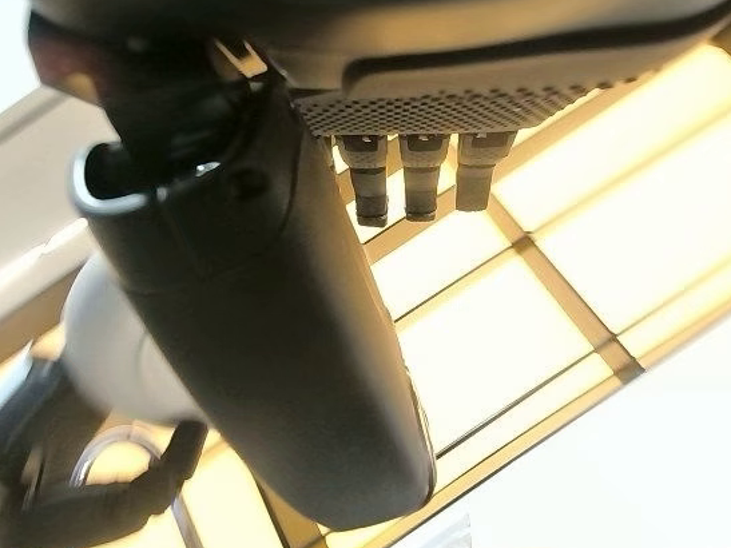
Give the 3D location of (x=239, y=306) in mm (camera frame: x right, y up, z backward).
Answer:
(-19, -5, -61)

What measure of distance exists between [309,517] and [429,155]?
0.108 metres

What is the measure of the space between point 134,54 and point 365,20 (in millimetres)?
27

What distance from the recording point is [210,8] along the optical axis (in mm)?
43

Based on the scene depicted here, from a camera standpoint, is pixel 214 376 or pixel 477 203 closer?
pixel 214 376

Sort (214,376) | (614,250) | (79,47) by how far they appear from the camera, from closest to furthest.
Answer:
(79,47), (214,376), (614,250)

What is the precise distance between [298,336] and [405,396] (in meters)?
0.036

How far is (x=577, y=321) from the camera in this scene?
68.6 centimetres

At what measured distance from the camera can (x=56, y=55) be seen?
49 millimetres

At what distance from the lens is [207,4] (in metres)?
0.043

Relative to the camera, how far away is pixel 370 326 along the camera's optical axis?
0.076 metres

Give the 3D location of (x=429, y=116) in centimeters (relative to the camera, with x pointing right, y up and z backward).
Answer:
(1.1, 2.7, -7.1)

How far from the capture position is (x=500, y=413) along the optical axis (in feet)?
2.200

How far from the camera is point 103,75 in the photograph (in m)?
0.050

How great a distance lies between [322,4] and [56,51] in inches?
1.25

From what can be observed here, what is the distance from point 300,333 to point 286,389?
1.3cm

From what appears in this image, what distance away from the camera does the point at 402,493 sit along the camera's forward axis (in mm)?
103

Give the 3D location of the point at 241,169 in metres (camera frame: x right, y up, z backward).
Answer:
(-0.016, 0.013, -0.052)

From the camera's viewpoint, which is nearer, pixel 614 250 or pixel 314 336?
pixel 314 336

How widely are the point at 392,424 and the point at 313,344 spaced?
0.032 metres

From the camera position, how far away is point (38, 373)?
19.3cm

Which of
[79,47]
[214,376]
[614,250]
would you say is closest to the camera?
[79,47]
